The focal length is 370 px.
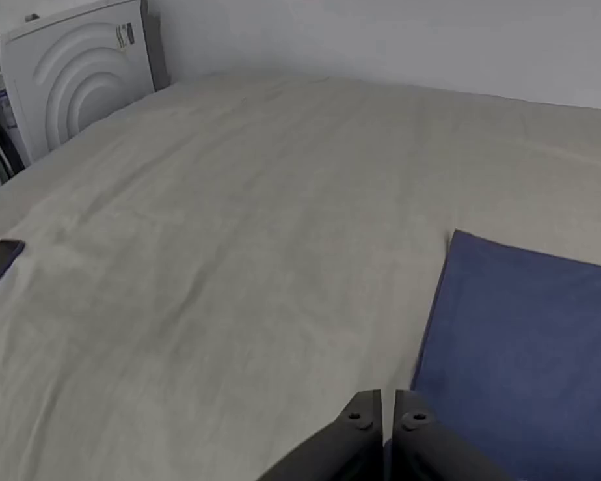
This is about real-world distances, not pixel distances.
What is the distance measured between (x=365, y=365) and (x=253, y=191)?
12.24 inches

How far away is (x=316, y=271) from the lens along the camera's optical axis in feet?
1.260

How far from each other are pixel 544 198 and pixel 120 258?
57.5 centimetres

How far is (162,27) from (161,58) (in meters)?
0.128

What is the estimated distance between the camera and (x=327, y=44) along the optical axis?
41.12 inches

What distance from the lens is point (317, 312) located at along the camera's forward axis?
34.3 centimetres

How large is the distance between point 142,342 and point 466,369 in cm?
30.0

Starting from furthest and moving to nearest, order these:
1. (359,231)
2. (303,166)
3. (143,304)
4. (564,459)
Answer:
(303,166) → (359,231) → (143,304) → (564,459)

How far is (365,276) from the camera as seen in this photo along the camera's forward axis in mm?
368

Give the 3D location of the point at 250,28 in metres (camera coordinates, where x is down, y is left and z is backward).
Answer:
(-0.698, 0.200, -1.112)

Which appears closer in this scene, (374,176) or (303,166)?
(374,176)

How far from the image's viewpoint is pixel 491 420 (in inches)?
9.12

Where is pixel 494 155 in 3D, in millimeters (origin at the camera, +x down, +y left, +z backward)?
(-145, -321, -546)

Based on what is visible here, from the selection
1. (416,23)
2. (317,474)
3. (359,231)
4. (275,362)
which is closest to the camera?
(317,474)

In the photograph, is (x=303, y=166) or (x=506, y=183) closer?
(x=506, y=183)

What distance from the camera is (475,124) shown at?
0.660 metres

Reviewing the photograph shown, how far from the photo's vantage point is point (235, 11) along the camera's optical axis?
109.0cm

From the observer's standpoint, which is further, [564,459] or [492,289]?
[492,289]

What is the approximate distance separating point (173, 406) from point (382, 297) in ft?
0.705

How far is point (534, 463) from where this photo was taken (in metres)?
0.196

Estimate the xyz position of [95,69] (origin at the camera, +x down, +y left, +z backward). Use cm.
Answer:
(-51.1, 67.0, -98.4)

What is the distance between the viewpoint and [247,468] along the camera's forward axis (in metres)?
0.240

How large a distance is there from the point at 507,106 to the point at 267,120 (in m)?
0.572
